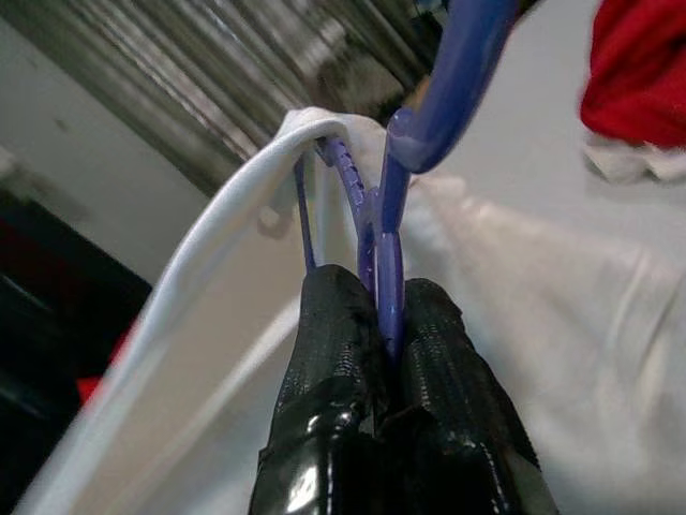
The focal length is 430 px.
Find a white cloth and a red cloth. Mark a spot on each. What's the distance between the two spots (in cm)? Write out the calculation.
White cloth: at (623, 161), depth ≈ 29.1 cm
Red cloth: at (635, 99), depth ≈ 28.9 cm
Offset across the image ≈ 4.2 cm
Depth offset = 29.1 − 28.9 = 0.2 cm
Total distance = √(offset across the image² + depth offset²) = √(4.2² + 0.2²) = 4.2 cm
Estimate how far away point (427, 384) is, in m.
0.064
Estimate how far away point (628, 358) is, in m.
0.214
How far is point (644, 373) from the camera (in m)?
0.207
